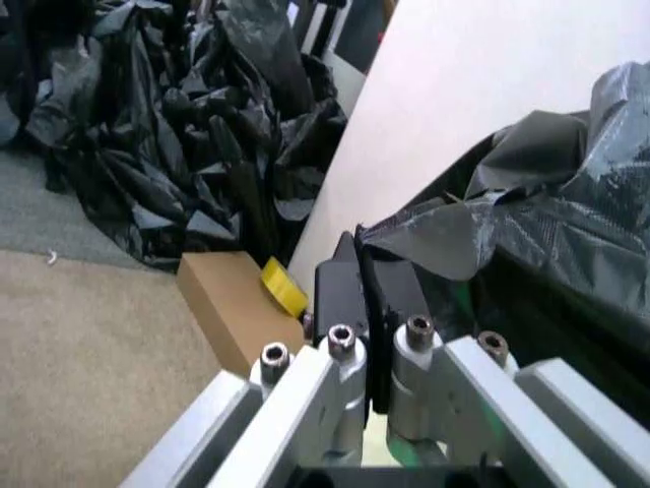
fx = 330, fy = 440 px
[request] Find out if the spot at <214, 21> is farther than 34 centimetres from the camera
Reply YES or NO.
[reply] YES.
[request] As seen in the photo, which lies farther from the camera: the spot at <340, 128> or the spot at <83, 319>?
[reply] The spot at <340, 128>.
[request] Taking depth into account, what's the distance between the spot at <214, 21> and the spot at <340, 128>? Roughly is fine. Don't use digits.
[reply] Thirty-nine centimetres.
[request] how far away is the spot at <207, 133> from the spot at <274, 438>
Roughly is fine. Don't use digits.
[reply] Seventy-eight centimetres.
